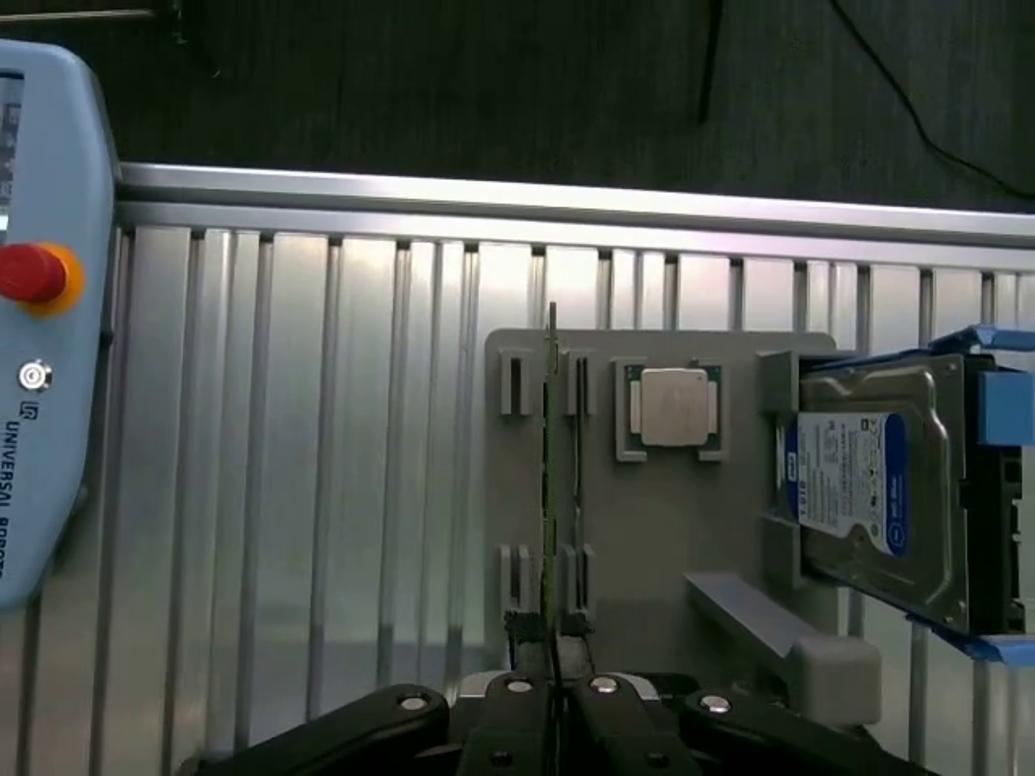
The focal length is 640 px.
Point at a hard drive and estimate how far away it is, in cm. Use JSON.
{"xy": [896, 493], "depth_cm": 26.0}
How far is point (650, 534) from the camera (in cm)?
36.7
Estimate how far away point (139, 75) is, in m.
1.195
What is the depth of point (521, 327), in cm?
37.4
